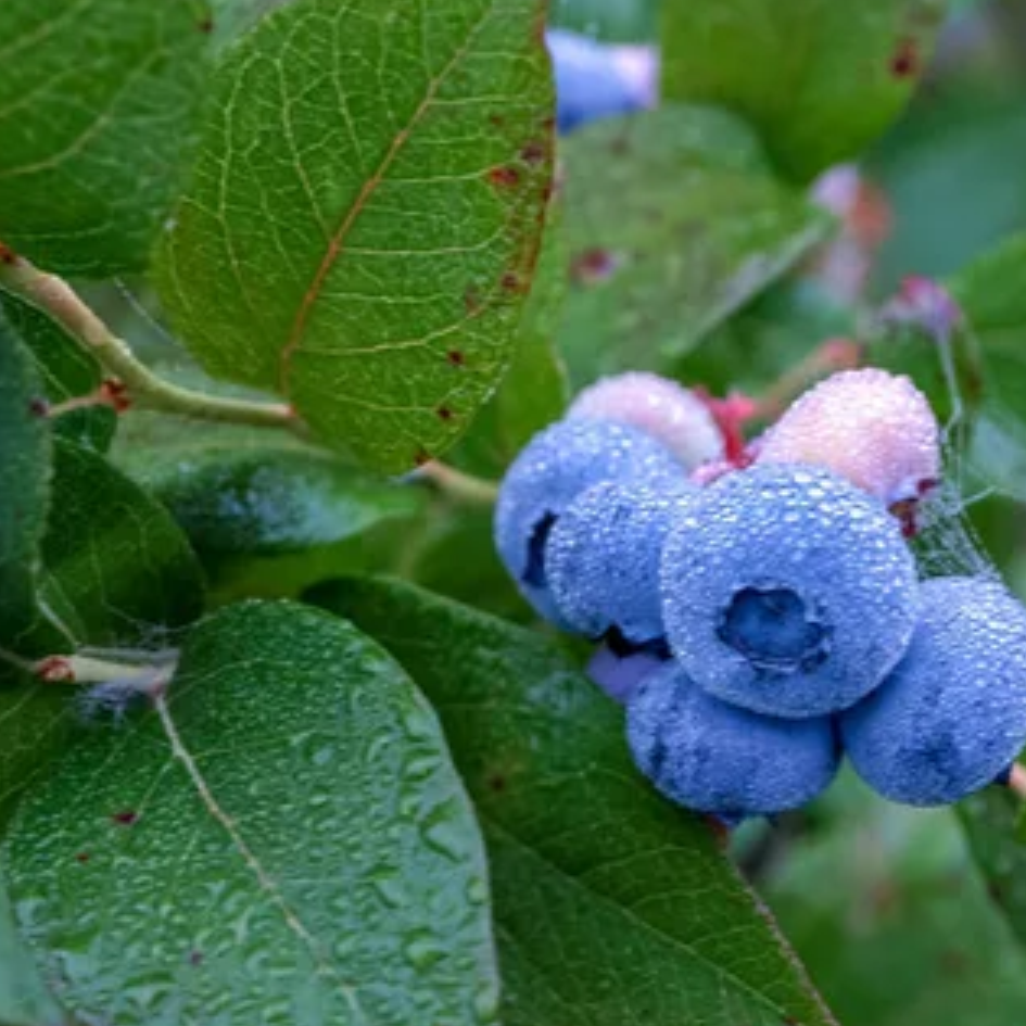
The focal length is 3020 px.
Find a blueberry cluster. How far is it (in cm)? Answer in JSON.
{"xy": [770, 597], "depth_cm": 15.5}
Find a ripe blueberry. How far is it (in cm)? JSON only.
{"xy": [786, 591], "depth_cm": 15.5}
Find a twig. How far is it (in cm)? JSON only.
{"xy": [118, 353], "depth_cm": 17.3}
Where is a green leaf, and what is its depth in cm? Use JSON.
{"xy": [285, 897], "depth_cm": 15.3}
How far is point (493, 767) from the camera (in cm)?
17.5
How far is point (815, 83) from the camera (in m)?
0.235
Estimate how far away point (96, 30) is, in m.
0.150
